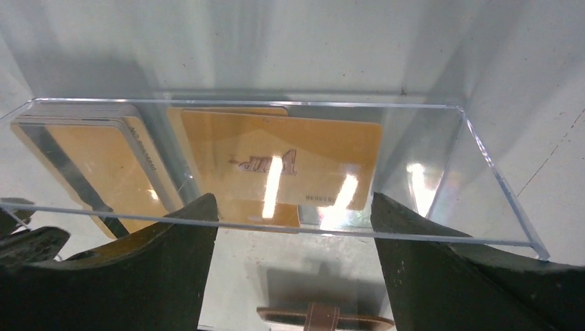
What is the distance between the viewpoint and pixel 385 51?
103mm

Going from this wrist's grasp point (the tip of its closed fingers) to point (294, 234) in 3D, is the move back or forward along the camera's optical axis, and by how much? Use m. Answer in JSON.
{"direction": "forward", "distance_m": 0.036}

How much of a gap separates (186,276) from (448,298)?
0.276ft

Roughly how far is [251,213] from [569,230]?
0.17 meters

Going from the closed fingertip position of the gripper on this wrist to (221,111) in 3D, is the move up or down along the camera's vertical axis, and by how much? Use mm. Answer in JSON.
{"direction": "up", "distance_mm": 41}

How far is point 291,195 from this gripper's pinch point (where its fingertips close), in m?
0.005

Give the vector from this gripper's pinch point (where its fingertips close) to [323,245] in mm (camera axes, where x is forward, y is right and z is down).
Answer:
(42, 19, 33)

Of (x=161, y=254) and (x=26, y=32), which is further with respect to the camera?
(x=26, y=32)

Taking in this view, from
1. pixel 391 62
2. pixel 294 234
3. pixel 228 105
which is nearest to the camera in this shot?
pixel 391 62

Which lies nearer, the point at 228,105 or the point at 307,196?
the point at 228,105

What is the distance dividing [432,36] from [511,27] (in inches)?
0.93

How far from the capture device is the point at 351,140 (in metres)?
0.13

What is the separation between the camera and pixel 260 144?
0.14 meters

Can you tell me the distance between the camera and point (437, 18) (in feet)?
0.31

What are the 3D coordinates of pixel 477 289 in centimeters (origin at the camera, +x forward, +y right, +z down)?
(6.3, 3.9, 2.6)

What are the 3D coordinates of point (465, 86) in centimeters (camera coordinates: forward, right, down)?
(10.8, 6.3, -2.9)

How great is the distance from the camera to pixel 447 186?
14.3 centimetres

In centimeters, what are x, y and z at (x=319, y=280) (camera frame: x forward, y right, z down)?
(22.6, 1.8, 8.7)

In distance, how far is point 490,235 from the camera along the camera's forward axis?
0.16 metres

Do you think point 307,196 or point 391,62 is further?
point 307,196

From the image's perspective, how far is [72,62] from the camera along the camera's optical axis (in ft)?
0.40

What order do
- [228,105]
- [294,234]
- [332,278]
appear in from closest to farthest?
[228,105], [294,234], [332,278]

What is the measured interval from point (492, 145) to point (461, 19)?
57mm

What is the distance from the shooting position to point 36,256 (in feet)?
0.43

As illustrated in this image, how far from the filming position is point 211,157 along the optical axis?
0.473ft
